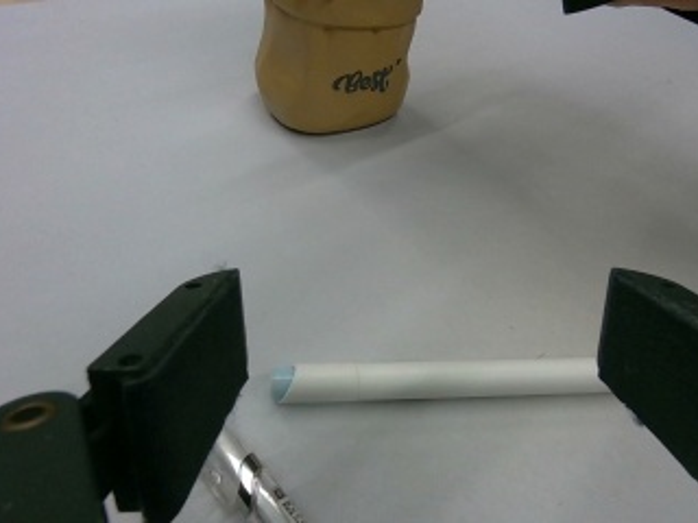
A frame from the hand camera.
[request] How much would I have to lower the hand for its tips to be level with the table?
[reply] ~6.4 centimeters
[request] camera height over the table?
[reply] ~15.2 centimeters
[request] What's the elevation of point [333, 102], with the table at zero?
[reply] ~2.4 centimeters
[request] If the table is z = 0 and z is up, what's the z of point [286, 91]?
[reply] ~2.5 centimeters
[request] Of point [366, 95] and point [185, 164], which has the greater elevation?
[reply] Point [366, 95]
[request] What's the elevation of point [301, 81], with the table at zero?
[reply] ~3.3 centimeters
